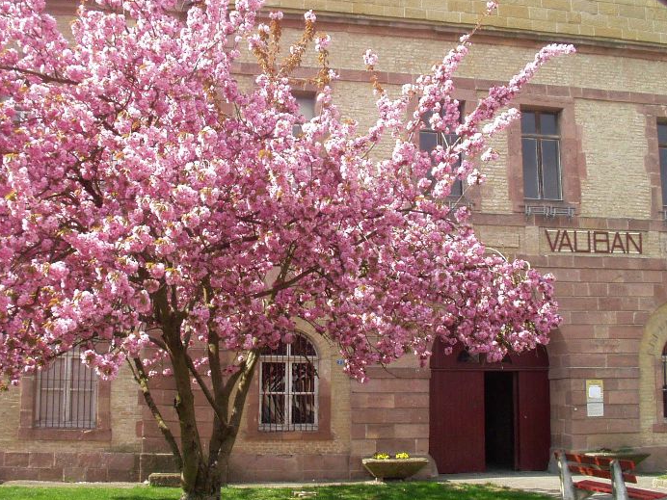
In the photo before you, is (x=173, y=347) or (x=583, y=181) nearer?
(x=173, y=347)

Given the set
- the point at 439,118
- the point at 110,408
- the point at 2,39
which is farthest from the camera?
the point at 110,408

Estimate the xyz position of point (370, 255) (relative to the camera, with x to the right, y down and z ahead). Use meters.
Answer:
(0.37, 0.06, 8.66)

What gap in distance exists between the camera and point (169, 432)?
995cm

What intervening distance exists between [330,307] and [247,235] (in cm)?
152

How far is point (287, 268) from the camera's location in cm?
907

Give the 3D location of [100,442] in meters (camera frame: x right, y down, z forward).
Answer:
(-3.73, 3.09, 13.80)

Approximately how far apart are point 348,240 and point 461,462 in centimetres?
836

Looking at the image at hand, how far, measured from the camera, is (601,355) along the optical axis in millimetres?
15375

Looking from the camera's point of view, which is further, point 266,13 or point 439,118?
point 266,13

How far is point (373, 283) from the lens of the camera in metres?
9.12

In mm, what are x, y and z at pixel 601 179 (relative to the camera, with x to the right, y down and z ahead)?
(4892, -1284, 15795)

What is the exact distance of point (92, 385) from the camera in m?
14.1

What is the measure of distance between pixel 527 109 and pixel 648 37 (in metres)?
2.84

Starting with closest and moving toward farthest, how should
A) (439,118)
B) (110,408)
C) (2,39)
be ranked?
(2,39) → (439,118) → (110,408)

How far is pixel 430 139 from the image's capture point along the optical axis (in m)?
15.4

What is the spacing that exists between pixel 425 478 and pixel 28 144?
921 cm

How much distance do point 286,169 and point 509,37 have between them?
9.43 m

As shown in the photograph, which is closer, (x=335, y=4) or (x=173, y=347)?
(x=173, y=347)

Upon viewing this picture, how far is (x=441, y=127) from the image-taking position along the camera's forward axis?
10.3 meters

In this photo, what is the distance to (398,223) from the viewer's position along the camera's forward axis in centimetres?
865

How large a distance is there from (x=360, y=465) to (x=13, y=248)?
843cm

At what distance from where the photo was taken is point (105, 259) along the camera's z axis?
22.8 ft
